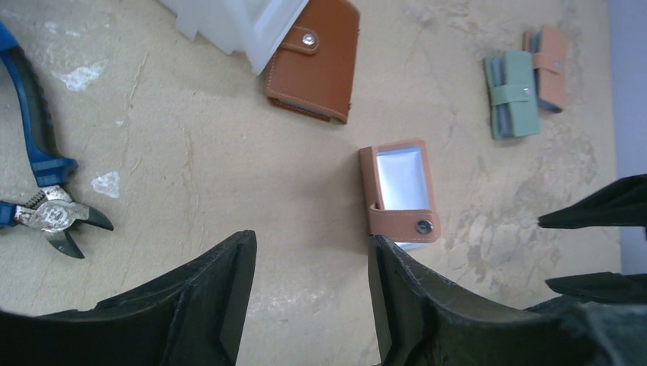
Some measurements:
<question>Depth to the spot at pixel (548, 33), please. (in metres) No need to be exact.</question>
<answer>approx. 0.44 metres</answer>
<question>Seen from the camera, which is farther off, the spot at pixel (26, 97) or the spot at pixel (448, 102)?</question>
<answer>the spot at pixel (448, 102)</answer>
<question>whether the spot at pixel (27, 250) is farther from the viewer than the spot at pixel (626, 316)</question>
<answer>yes</answer>
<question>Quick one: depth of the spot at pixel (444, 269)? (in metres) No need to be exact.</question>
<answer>approx. 0.37 metres</answer>
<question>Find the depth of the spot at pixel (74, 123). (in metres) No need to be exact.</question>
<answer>approx. 0.21 metres</answer>
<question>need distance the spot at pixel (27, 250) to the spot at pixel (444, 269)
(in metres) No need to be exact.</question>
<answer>approx. 0.36 metres</answer>
